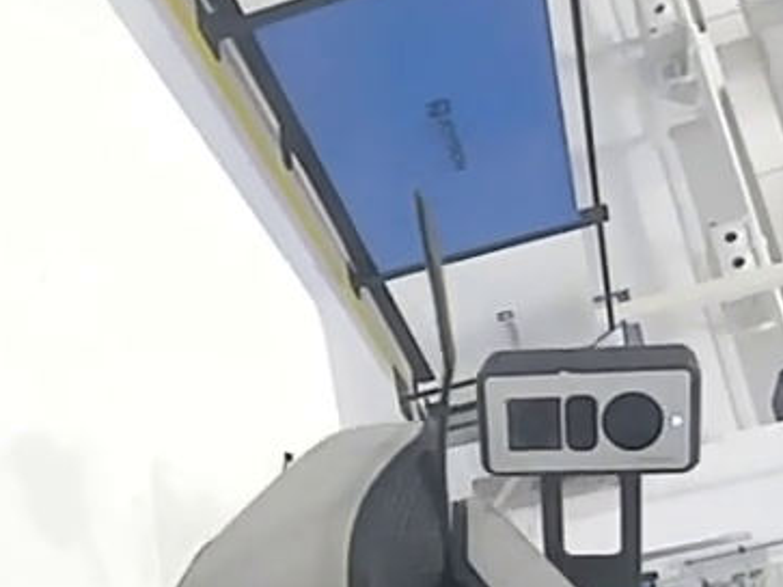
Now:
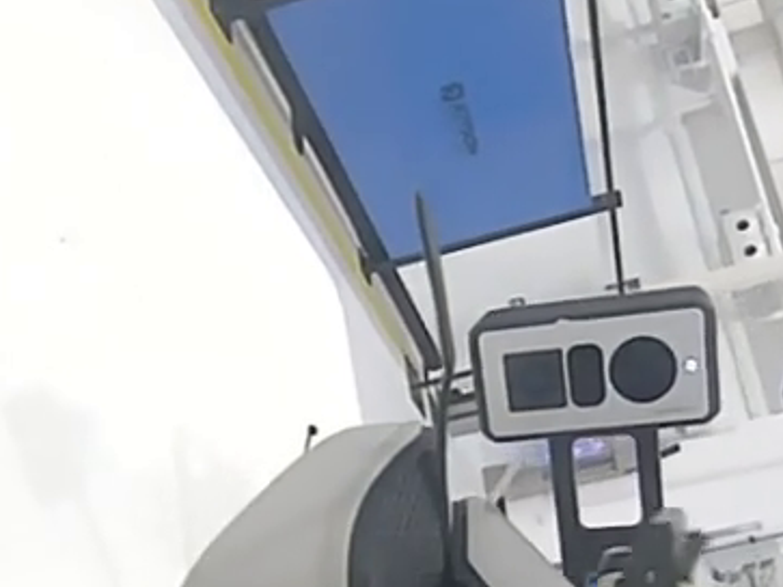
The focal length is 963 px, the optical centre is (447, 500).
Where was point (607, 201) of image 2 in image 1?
[594, 215]
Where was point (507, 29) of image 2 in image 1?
[494, 44]
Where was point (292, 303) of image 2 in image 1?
[277, 326]
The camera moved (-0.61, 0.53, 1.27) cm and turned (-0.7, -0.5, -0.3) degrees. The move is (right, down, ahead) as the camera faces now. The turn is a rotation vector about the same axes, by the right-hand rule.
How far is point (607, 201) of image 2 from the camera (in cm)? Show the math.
Match in image 1: (594, 215)
Lens distortion: small
Without the rotation = (594, 215) rotated by (0.7, 0.5, 0.3) degrees = (605, 203)
Disparity in x = 605 - 607 = -2 px, too small to triangulate
Estimated depth ≈ 316.3 cm
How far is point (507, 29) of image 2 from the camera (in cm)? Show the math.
Match in image 1: (494, 44)
Lens distortion: small
Without the rotation = (494, 44) rotated by (0.7, 0.5, 0.3) degrees = (505, 30)
Disparity in x = 505 - 507 = -2 px, too small to triangulate
Estimated depth ≈ 257.3 cm
